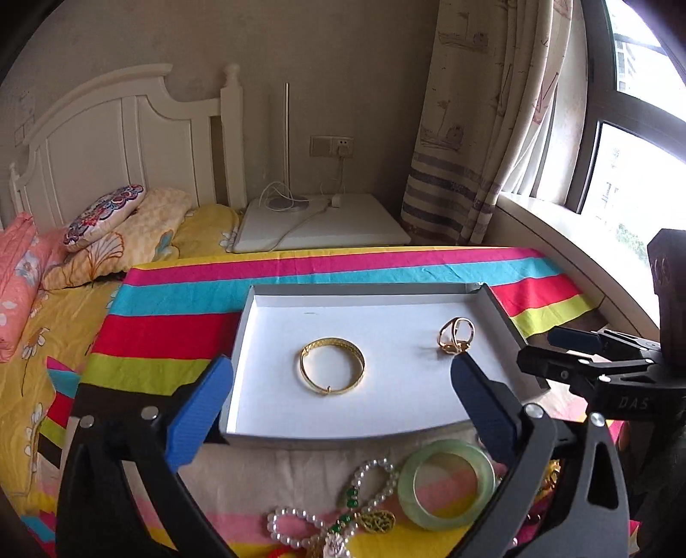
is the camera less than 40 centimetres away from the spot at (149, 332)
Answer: Yes.
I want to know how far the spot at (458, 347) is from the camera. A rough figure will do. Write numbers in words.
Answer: Twenty-six centimetres.
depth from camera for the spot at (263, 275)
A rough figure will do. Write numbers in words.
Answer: Thirty-five centimetres.
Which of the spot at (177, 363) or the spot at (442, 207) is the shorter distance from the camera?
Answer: The spot at (177, 363).
